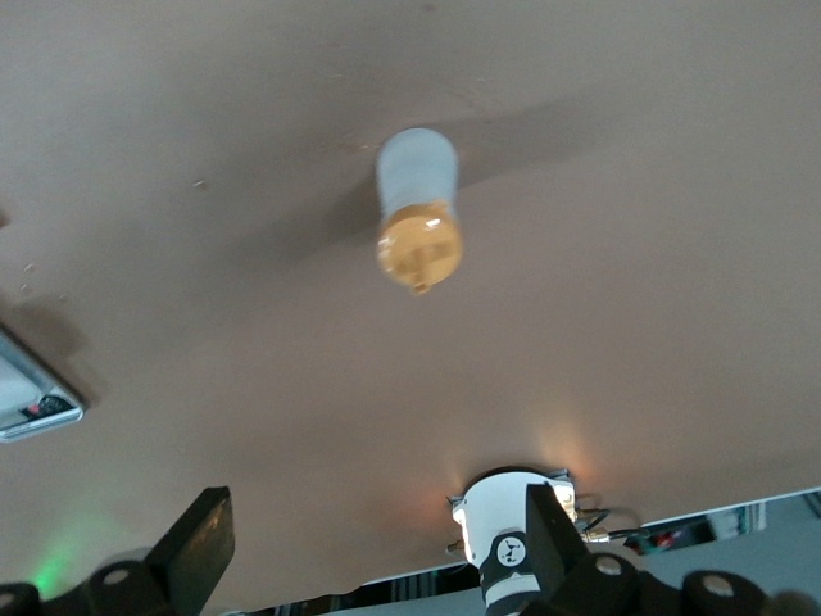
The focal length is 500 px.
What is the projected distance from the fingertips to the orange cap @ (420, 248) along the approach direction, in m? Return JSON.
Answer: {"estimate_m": 0.170}
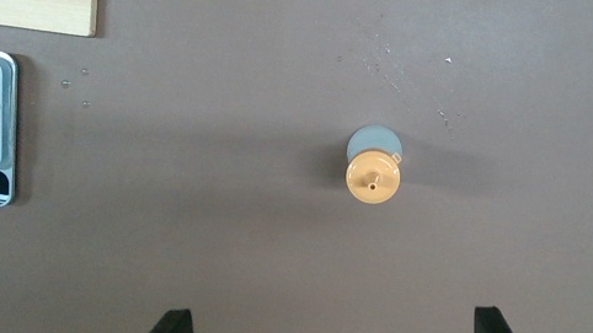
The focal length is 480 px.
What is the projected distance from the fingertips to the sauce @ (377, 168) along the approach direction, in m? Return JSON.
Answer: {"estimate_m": 0.300}
